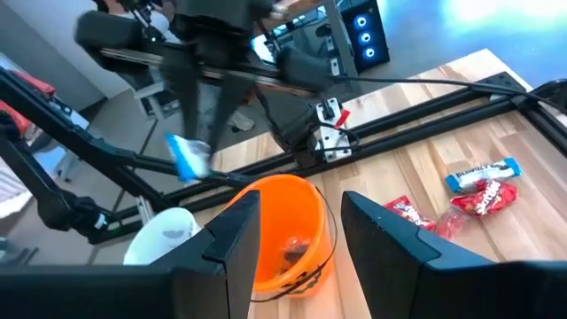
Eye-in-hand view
The photo places the orange bucket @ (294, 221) at a depth of 46.5 cm.
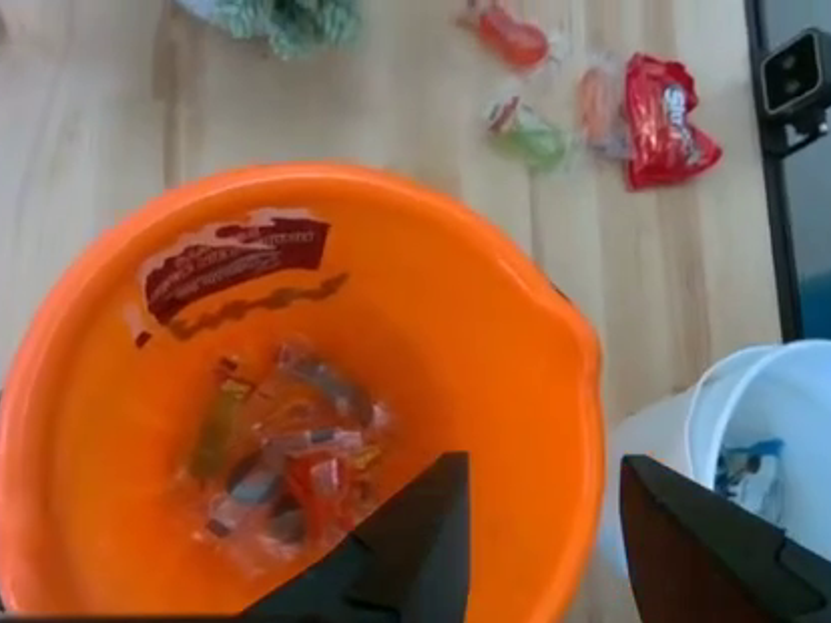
The photo places the orange bucket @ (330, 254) at a depth of 23.0 cm.
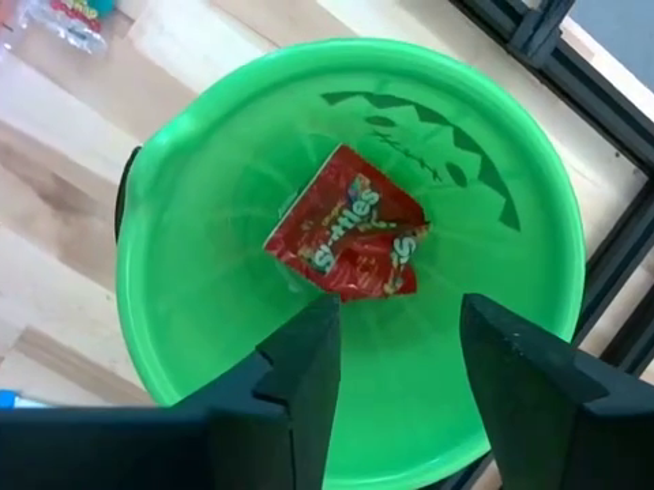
The photo places the red candy packet @ (348, 236) at a depth of 26.6 cm.
